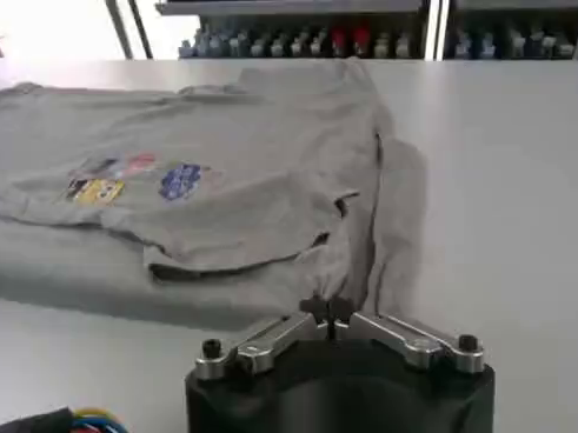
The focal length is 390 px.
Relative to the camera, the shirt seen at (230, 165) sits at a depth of 374mm.
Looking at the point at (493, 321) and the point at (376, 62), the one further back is the point at (376, 62).
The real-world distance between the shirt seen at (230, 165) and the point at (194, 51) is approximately 1268mm.
